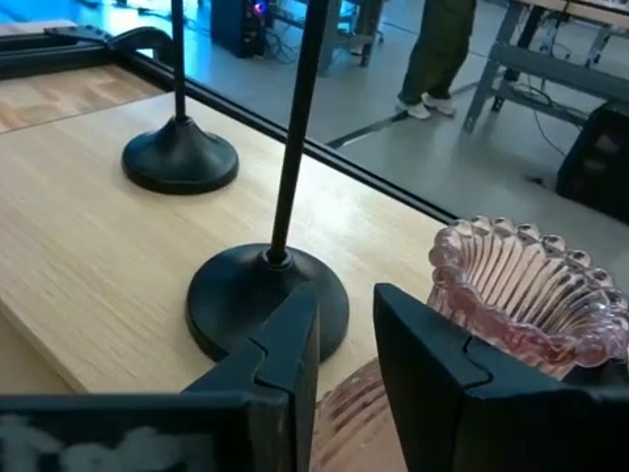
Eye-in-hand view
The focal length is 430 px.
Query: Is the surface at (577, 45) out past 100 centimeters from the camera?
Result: yes
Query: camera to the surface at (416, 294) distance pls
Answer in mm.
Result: approx. 203 millimeters
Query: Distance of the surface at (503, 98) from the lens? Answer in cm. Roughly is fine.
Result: approx. 308 centimeters
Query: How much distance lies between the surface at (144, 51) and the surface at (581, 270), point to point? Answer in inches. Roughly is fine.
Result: approx. 21 inches
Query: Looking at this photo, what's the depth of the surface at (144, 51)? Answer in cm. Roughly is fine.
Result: approx. 50 centimeters
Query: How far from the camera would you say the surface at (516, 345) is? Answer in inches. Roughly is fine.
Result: approx. 3 inches
